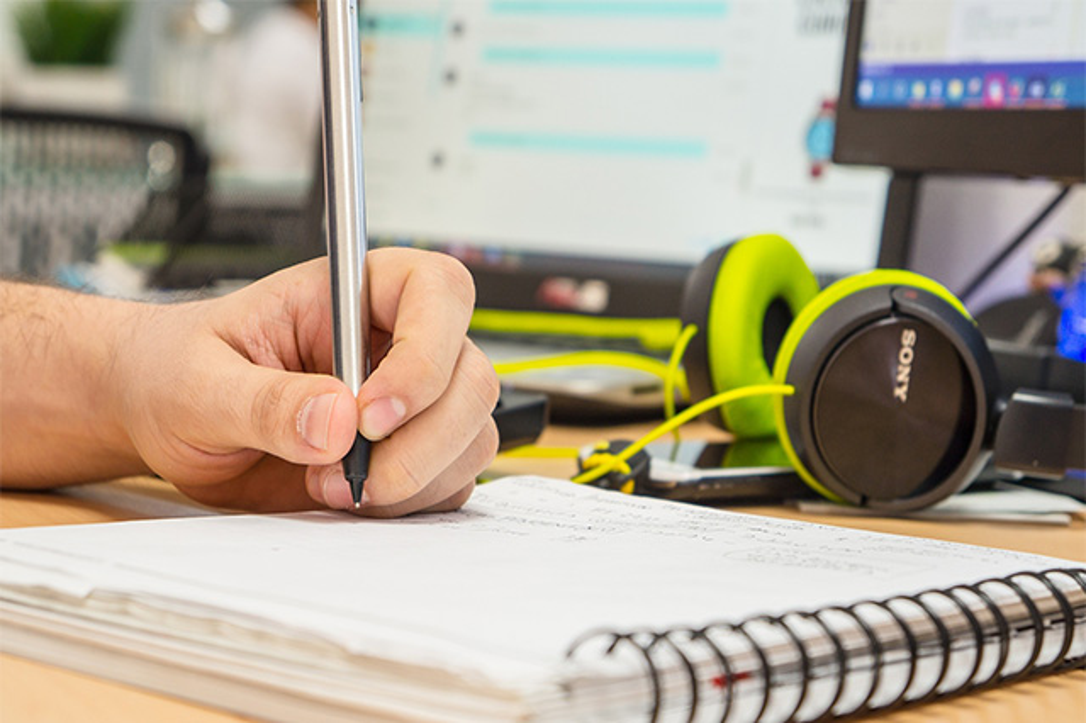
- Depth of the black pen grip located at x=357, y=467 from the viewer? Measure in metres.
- 0.520 m
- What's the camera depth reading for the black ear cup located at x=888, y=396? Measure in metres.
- 0.604 m
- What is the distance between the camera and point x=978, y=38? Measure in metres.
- 0.720 m
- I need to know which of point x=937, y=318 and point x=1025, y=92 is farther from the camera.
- point x=1025, y=92
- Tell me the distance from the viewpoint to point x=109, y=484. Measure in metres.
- 0.634 m
